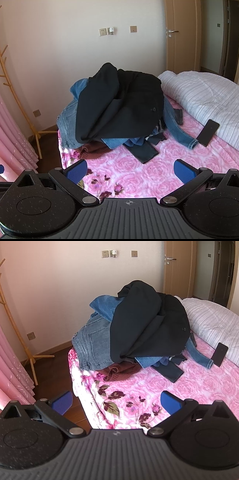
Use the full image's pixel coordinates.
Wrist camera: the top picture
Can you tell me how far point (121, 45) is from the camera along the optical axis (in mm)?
1593

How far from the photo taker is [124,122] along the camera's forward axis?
57.2 centimetres

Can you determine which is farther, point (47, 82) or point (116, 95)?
point (47, 82)

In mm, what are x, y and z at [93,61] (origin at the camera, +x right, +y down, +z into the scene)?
(-313, -713, 1557)

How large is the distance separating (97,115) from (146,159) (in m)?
0.320

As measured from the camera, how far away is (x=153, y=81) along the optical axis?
0.671 meters

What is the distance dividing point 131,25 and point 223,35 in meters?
2.747

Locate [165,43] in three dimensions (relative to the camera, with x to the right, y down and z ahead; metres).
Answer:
(0.692, -1.187, 1.809)

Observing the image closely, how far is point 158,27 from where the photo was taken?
1.621 metres

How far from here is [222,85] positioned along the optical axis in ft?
3.077

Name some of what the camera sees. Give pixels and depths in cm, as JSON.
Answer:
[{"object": "jacket", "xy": [122, 103], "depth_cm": 54.9}, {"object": "coat stand", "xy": [11, 87], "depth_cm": 102.2}, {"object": "phone", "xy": [208, 133], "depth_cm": 69.7}, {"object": "bed", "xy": [166, 176], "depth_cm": 56.5}, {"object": "door", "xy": [181, 35], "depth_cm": 171.3}, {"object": "folded quilt", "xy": [221, 106], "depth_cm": 75.6}]

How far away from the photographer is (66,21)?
1149 millimetres

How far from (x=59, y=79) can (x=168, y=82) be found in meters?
1.199

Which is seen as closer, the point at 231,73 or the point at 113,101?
the point at 113,101

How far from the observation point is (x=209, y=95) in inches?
33.12

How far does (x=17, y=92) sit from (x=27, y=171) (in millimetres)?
1690

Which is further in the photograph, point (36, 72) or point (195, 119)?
point (36, 72)

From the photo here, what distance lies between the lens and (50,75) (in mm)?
1394
